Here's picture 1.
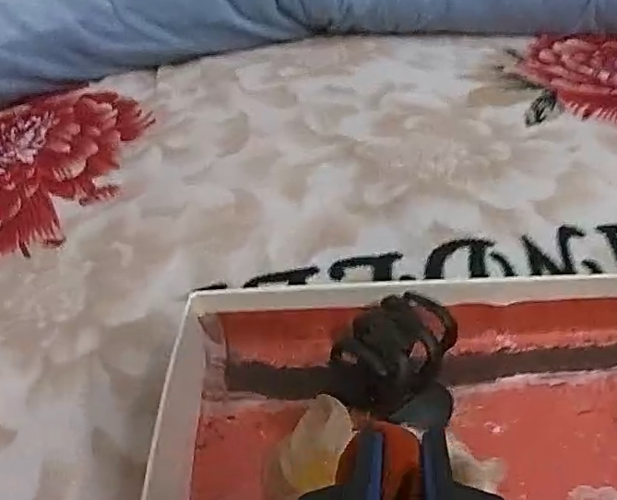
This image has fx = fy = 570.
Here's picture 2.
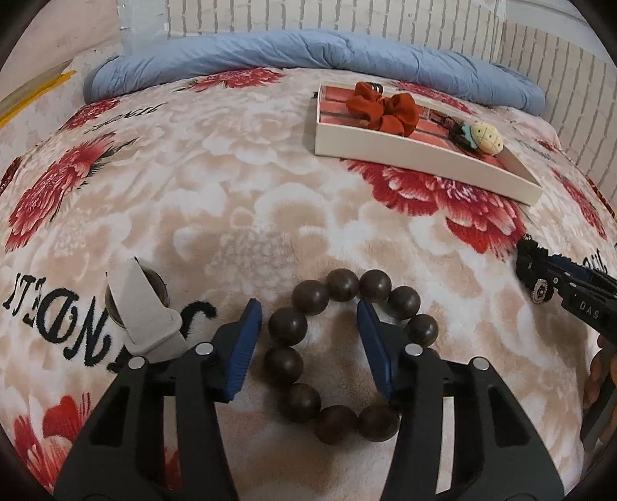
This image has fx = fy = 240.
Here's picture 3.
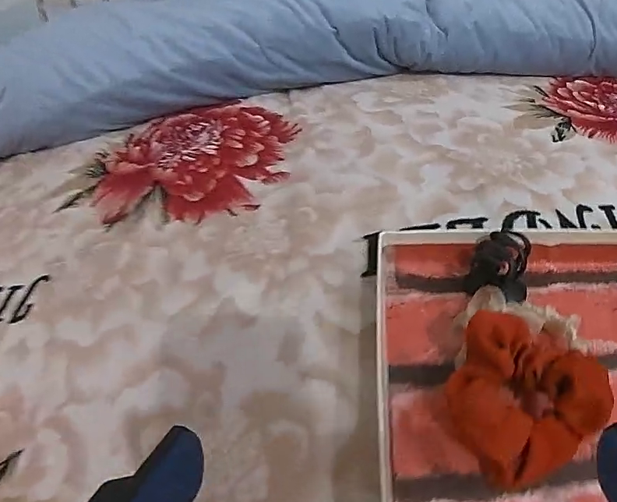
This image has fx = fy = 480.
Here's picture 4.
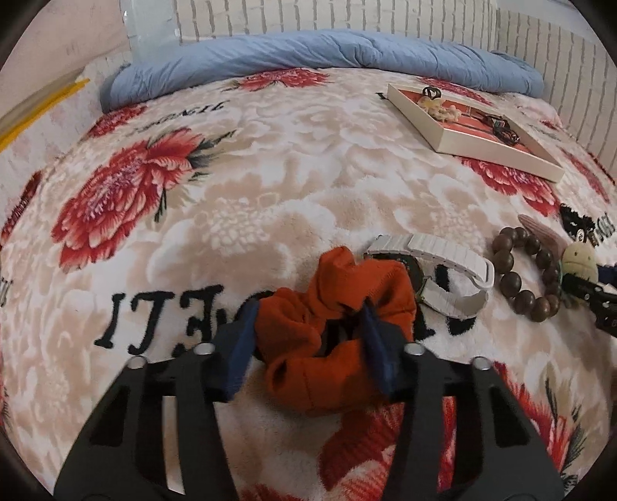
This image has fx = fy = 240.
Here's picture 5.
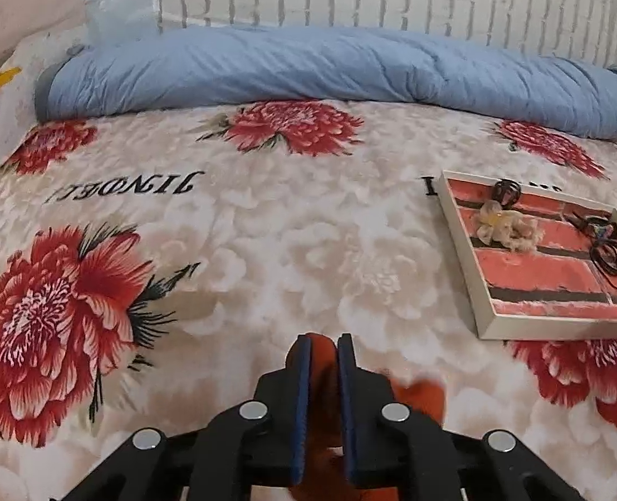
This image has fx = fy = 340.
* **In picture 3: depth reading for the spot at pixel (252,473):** 26 cm.
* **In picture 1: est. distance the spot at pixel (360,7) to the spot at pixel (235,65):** 13 cm.
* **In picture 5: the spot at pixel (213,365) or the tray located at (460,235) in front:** The spot at pixel (213,365).
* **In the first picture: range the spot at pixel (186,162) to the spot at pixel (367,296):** 21 cm.
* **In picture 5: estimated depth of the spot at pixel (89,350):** 24 cm.
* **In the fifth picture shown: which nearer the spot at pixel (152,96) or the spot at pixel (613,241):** The spot at pixel (613,241).
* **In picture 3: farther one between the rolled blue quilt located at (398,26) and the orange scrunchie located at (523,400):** The rolled blue quilt.
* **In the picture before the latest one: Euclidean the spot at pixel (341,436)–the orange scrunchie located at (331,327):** 6 cm.
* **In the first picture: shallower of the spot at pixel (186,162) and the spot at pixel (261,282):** The spot at pixel (261,282).
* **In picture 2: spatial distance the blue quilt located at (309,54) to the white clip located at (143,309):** 80 cm.
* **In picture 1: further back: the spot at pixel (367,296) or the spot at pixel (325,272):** The spot at pixel (325,272).
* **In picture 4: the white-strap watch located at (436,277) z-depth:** 15 cm.
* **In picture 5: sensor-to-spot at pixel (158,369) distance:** 24 cm.
